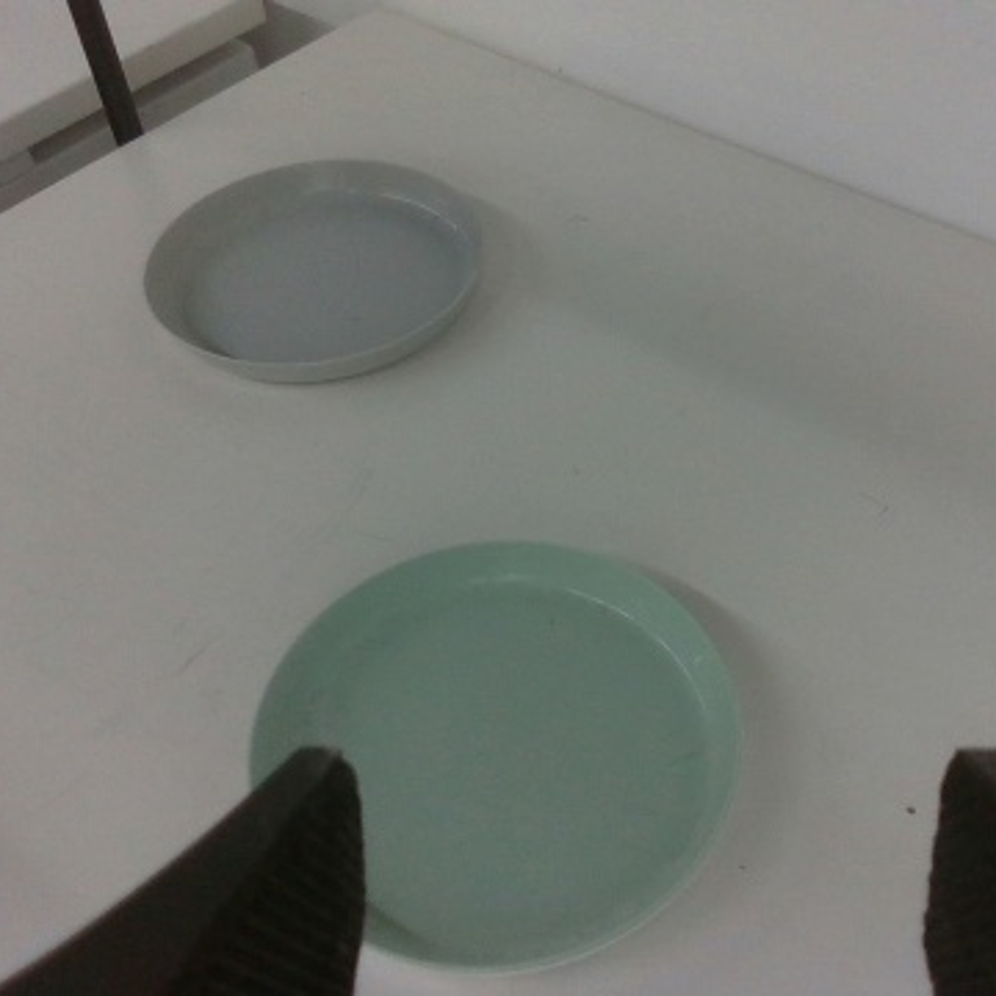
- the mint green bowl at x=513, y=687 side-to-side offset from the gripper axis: Left 4 cm
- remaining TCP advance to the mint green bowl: 35 cm
